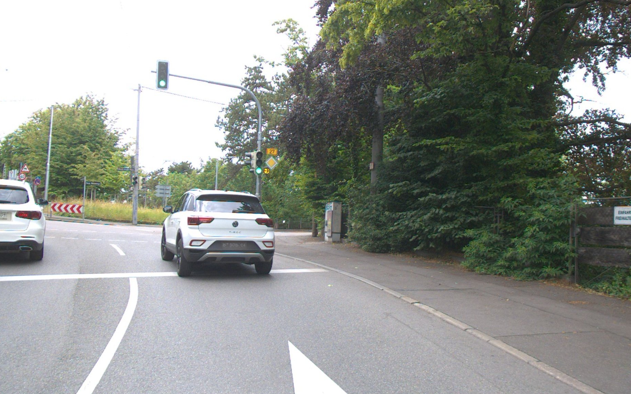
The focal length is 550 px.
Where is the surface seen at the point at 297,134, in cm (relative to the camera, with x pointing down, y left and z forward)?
(-164, 50, 1522)

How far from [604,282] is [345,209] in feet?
36.7

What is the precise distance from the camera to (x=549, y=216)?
1022 centimetres

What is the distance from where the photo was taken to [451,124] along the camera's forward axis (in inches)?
584

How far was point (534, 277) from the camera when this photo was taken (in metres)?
10.6

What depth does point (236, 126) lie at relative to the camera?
5726cm

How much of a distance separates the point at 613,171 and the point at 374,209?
7982 mm

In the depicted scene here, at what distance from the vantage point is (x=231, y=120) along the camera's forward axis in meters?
63.3

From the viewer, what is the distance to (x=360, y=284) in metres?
9.79

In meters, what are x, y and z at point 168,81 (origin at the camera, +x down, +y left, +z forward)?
(-3.96, 5.28, 19.90)

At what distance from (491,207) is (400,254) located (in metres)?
3.24

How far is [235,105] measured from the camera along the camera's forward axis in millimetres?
55948

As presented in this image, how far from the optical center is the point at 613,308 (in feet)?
25.4

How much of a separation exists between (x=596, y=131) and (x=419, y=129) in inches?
243

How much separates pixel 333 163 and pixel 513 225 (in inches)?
404

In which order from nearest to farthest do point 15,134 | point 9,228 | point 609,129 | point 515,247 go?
point 9,228, point 515,247, point 609,129, point 15,134

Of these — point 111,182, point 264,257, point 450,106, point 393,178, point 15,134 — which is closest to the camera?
point 264,257

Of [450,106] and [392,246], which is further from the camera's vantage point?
[392,246]

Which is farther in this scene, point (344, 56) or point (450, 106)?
point (450, 106)

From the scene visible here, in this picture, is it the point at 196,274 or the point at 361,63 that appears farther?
the point at 361,63

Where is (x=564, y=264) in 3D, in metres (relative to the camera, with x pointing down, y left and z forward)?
(1.17, -4.49, 9.90)

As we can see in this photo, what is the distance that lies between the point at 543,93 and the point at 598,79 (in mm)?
7104

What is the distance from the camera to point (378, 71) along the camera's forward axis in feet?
40.9
